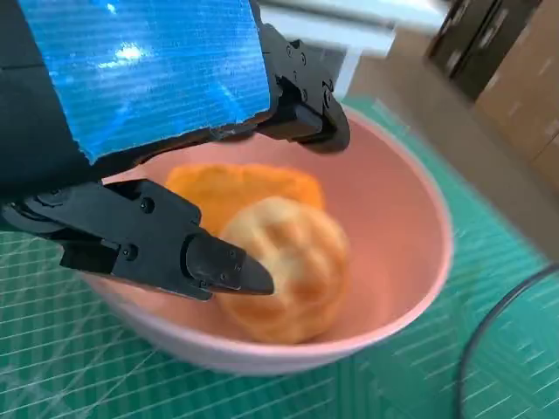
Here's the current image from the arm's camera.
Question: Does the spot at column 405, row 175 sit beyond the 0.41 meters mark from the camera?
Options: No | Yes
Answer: No

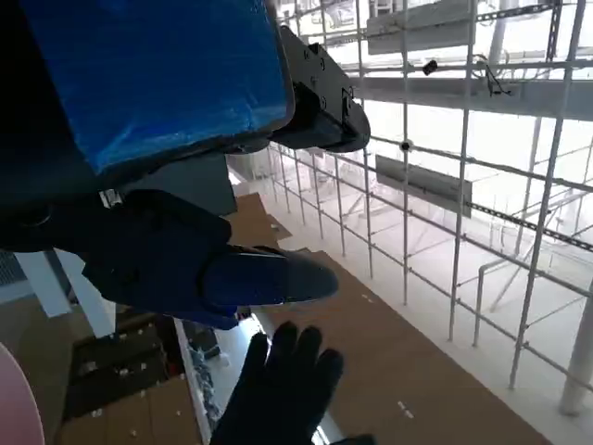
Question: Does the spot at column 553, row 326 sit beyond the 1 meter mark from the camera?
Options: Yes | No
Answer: Yes

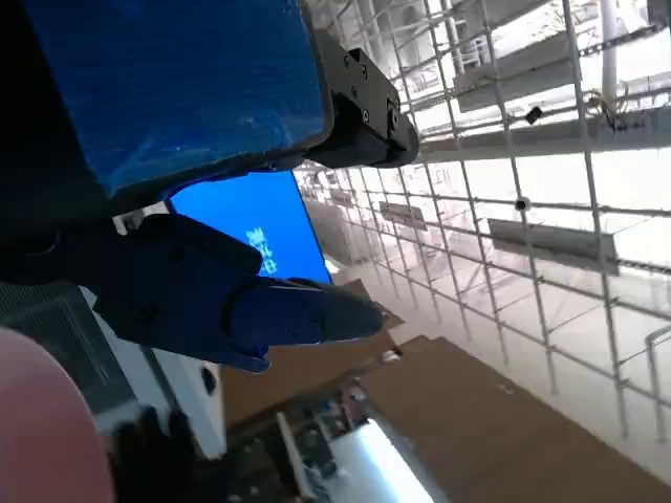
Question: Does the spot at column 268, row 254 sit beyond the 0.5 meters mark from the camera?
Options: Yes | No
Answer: Yes

